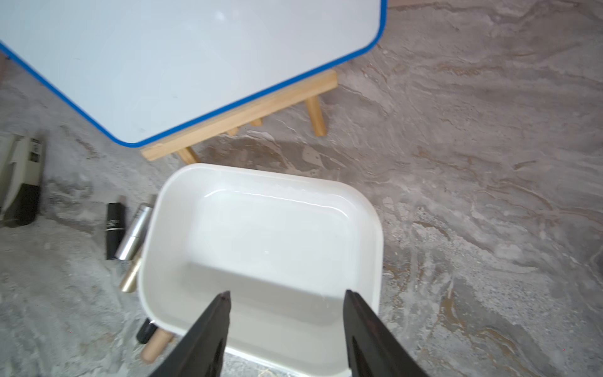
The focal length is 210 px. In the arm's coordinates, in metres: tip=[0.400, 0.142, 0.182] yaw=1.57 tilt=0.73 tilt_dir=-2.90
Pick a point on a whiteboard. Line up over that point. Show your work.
Whiteboard: pixel (162, 65)
Where the gripper would land: (322, 267)
Gap right in the picture ≈ -0.129 m
Gap up in the picture ≈ 0.168 m
Picture right, in the arm's axes = (cos(yaw), sin(yaw)) = (cos(1.57), sin(1.57)) = (0.001, 1.000)
Picture up, in the arm's axes = (-sin(yaw), cos(yaw)) = (-1.000, 0.001)
Move = gap right × picture right + gap up × picture up = -0.129 × (0.001, 1.000) + 0.168 × (-1.000, 0.001) = (-0.168, -0.129) m
New position = tip + move = (0.400, 0.142) + (-0.168, -0.129) = (0.232, 0.013) m
Distance to move = √((-0.168)² + (-0.129)²) = 0.212 m
Lined up before the move (within 0.02 m)? 0.212 ≥ 0.02, so no
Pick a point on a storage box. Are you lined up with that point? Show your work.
Storage box: pixel (261, 176)
Where the gripper would land: (322, 267)
Gap right in the picture ≈ -0.059 m
Gap up in the picture ≈ 0.090 m
Picture right, in the arm's axes = (cos(yaw), sin(yaw)) = (cos(1.57), sin(1.57)) = (0.001, 1.000)
Picture up, in the arm's axes = (-sin(yaw), cos(yaw)) = (-1.000, 0.001)
Move = gap right × picture right + gap up × picture up = -0.059 × (0.001, 1.000) + 0.090 × (-1.000, 0.001) = (-0.090, -0.059) m
New position = tip + move = (0.400, 0.142) + (-0.090, -0.059) = (0.310, 0.083) m
Distance to move = √((-0.090)² + (-0.059)²) = 0.108 m
Lined up (within 0.02 m)? 0.108 ≥ 0.02, so no
